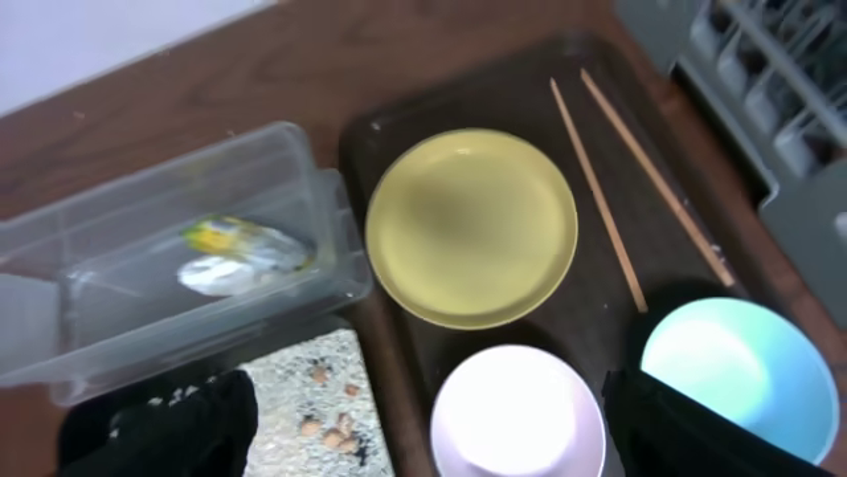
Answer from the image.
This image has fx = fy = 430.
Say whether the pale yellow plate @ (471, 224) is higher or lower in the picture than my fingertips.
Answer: Higher
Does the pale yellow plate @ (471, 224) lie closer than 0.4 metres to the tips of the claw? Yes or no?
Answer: Yes
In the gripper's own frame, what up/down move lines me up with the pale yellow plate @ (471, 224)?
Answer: 0.089 metres down
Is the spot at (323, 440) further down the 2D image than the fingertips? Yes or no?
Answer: Yes
